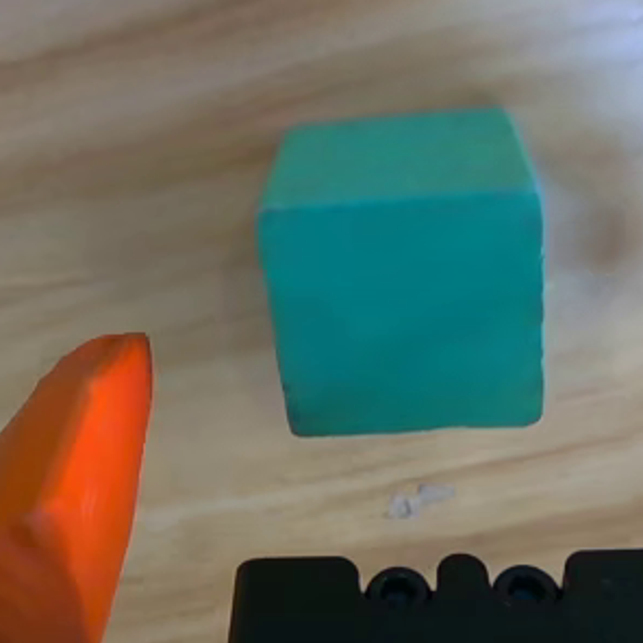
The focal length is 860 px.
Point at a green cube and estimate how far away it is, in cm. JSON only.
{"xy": [400, 222], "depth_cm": 12.0}
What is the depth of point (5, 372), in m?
0.185
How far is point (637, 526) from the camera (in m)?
0.197
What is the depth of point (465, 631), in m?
0.074
